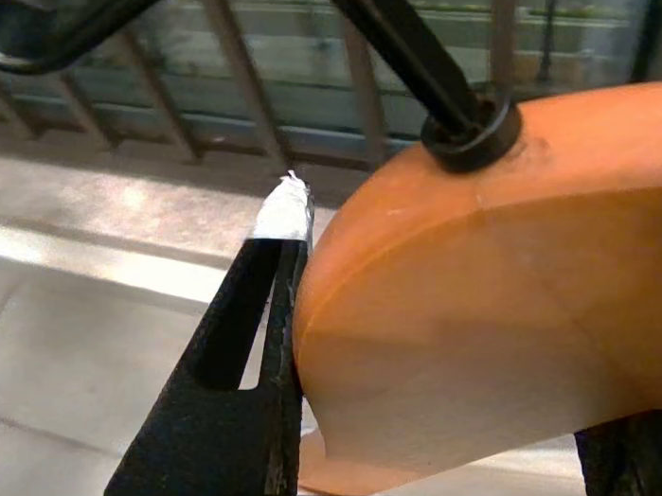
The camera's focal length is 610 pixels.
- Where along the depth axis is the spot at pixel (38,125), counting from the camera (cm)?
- 87.7 cm
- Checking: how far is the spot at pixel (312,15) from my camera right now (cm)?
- 57.1 cm
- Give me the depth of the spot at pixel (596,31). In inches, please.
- 19.1 in
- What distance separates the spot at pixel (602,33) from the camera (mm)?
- 486 mm
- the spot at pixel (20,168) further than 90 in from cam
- no
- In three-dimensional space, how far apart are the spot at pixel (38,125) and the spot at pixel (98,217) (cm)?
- 15.8 cm
